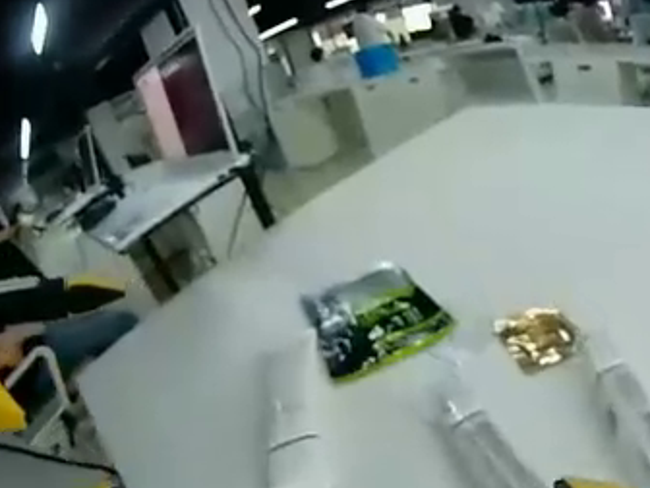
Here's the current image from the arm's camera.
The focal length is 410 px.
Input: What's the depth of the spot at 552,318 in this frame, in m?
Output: approx. 0.30 m
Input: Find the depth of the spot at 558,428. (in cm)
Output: approx. 21 cm
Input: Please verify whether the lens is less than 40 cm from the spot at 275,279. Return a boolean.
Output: false
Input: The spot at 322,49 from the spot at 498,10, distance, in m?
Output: approx. 2.45 m
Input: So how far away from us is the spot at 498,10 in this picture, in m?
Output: approx. 4.49 m
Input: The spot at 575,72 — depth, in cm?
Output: approx. 181 cm
